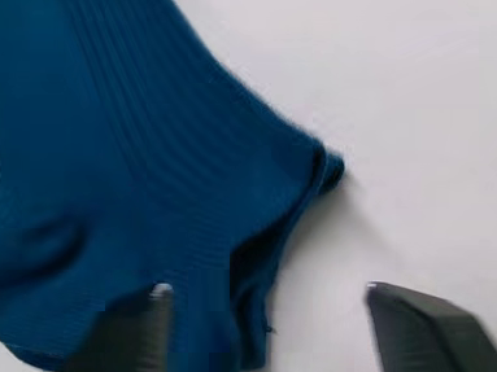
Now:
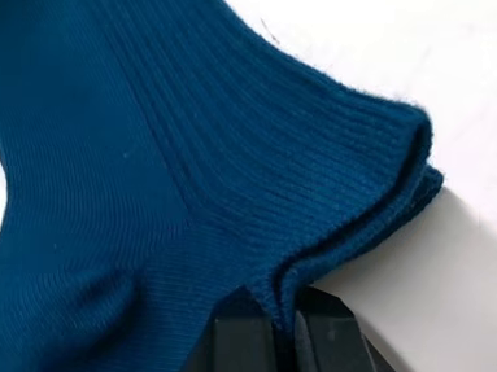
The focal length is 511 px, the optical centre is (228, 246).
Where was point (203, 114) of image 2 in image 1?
[134, 117]
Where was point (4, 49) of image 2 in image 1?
out of view
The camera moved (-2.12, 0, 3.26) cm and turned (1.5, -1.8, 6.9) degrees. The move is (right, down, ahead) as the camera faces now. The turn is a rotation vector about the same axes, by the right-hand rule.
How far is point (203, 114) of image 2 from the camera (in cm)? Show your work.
In image 1: (134, 117)
Lens distortion: small
Corrected for the turn = (134, 117) rotated by (-1.5, 1.8, -6.9) degrees = (137, 143)
Disparity in x = 137 - 203 = -66 px
Pixels from centre = 137 - 228 = -91 px
Depth = (focal length * move right - pixels from centre * move ahead) / disparity = (511 * (-2.12) - (-91) * 3.26) / (-66) = (-1083.32 - (-296.66)) / (-66) = -786.66 / (-66) = 11.9 cm
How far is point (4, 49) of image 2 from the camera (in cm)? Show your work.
In image 1: out of view, so can't triangulate
Estimated depth: about 15.0 cm
